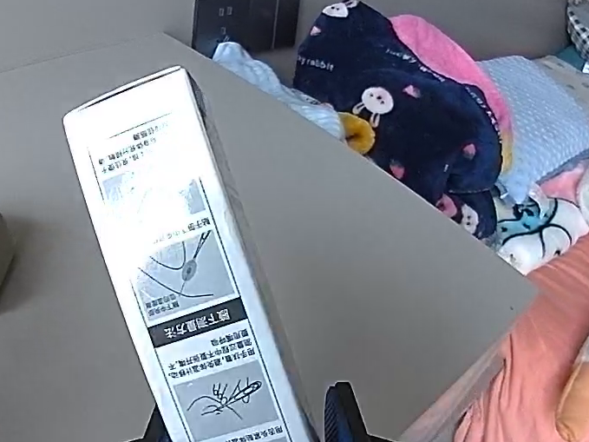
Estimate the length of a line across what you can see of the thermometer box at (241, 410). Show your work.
Real size ~ 2.5 cm
Edge pixels: (171, 435), (295, 392)
Size in the image = sqrt((295 - 171)**2 + (435 - 392)**2) = 131 px
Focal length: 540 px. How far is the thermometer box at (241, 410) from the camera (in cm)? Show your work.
Distance = focal length * real size / size in the image = 540 * 2.5 / 131 = 10.3 cm
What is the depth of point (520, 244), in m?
0.74
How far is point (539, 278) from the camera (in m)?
0.76
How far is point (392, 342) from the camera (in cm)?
29.9
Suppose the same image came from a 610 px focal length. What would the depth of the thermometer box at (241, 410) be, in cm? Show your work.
Distance = focal length * real size / size in the image = 610 * 2.5 / 131 = 11.6 cm
